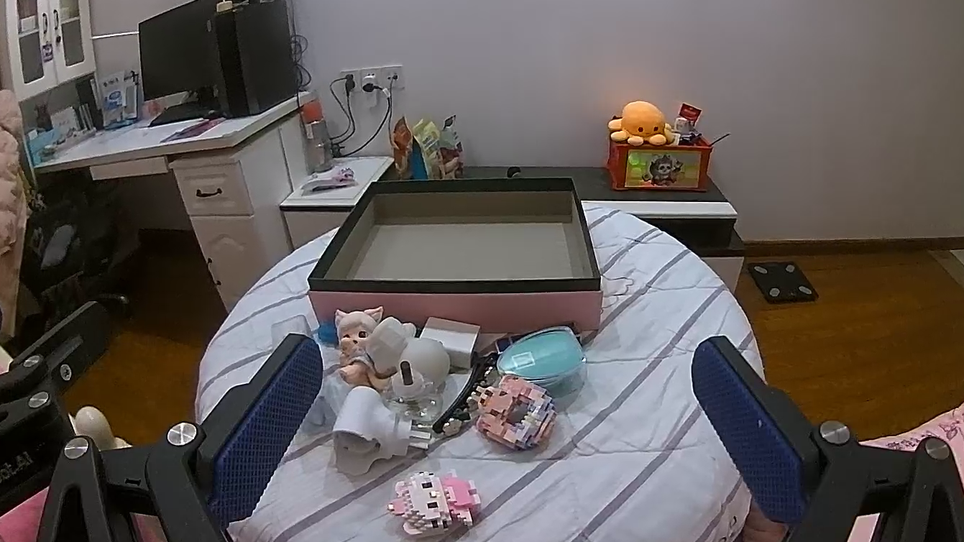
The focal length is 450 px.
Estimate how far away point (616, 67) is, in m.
1.44
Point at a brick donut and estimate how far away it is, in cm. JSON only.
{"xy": [515, 412], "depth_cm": 29.8}
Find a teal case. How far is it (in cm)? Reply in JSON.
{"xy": [543, 359], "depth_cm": 33.8}
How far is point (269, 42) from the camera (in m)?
1.27
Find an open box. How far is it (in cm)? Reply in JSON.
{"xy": [455, 288], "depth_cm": 39.2}
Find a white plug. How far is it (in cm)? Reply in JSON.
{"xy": [368, 429], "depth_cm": 26.3}
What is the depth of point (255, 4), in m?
1.16
